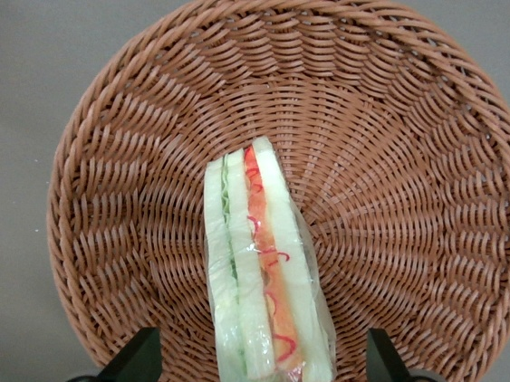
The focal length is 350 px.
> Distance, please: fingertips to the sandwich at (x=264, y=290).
approx. 2.2 cm
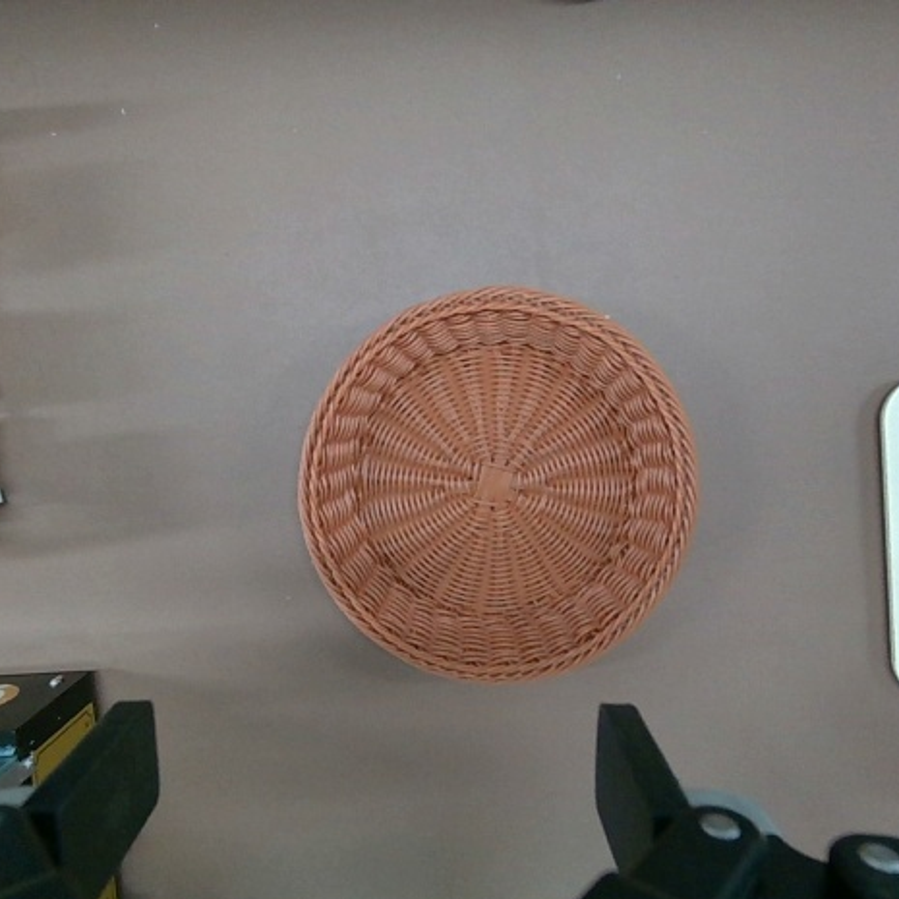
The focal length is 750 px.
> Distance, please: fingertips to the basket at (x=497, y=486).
approx. 43.5 cm
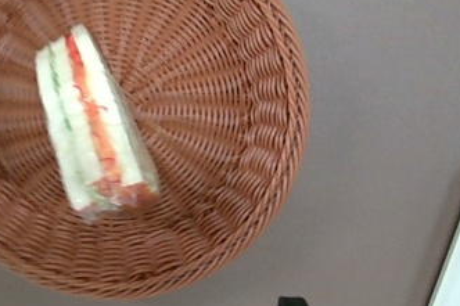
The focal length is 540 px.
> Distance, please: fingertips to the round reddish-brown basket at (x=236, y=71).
approx. 30.0 cm
